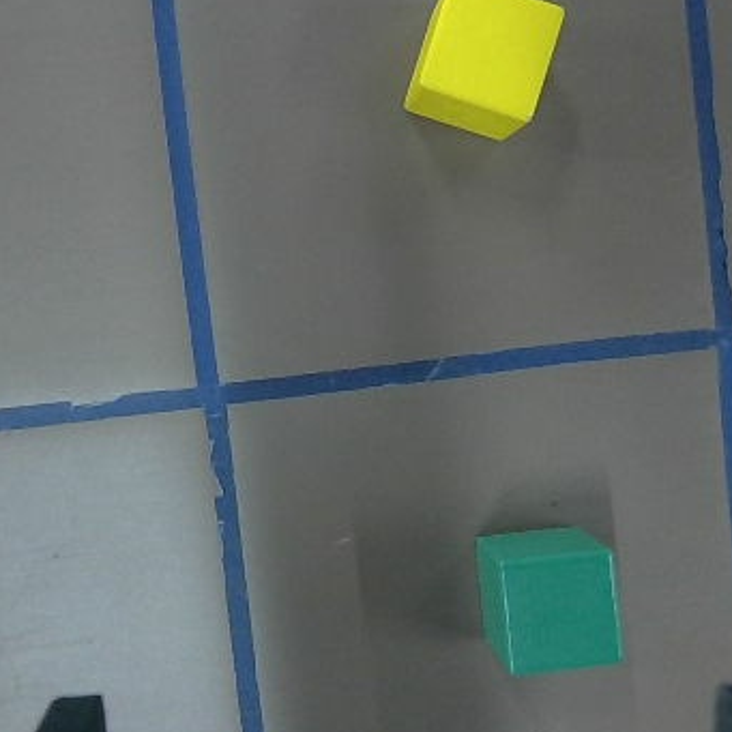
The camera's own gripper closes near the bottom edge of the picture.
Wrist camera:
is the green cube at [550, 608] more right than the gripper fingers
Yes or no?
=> yes
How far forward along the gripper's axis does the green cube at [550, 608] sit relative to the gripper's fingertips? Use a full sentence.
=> The approach-axis offset between the TCP and the green cube at [550, 608] is 249 mm.
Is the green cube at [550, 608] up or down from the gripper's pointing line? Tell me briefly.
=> It's down in the gripper's frame.
